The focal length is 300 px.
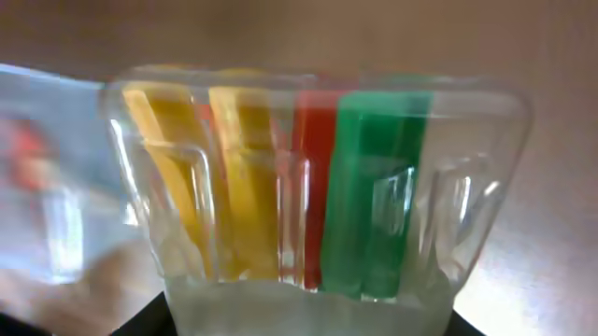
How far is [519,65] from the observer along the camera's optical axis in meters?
0.209

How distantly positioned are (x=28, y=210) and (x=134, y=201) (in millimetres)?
190

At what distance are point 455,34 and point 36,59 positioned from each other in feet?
1.419

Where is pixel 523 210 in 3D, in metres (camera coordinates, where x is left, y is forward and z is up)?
(-0.174, 0.229, -0.033)

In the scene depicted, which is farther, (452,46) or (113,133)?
(113,133)

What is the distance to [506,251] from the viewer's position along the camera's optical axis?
0.239 metres

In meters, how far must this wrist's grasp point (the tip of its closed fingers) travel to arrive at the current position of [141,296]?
0.373

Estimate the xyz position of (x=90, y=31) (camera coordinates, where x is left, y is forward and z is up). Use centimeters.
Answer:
(21.5, 31.3, 14.2)

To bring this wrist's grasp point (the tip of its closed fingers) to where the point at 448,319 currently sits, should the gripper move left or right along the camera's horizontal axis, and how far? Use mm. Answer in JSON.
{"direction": "right", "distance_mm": 30}

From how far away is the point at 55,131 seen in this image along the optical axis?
36.1 cm

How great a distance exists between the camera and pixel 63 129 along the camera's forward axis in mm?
357

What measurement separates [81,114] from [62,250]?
0.203 meters

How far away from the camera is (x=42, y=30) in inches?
13.06

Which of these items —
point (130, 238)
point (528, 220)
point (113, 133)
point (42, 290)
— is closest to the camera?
point (528, 220)

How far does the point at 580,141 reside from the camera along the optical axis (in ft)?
0.685

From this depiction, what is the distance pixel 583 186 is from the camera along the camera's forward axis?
0.703ft

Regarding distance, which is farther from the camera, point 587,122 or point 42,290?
point 42,290

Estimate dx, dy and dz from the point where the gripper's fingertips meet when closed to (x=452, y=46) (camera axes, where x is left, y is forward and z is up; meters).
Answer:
(-0.114, 0.124, 0.123)

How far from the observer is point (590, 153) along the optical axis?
0.685 feet

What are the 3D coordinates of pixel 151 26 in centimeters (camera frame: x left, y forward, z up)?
(13.9, 29.0, 13.5)

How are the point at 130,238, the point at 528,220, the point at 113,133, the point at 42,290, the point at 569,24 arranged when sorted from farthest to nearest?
the point at 42,290, the point at 130,238, the point at 113,133, the point at 528,220, the point at 569,24

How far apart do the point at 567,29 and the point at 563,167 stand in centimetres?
9.4

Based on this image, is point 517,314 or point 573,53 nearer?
point 573,53

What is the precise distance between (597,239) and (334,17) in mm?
256

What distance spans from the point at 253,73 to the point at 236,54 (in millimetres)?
22

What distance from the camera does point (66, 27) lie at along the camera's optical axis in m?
0.321

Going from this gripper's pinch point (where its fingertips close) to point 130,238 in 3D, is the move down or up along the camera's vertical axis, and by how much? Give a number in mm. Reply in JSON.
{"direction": "down", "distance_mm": 52}
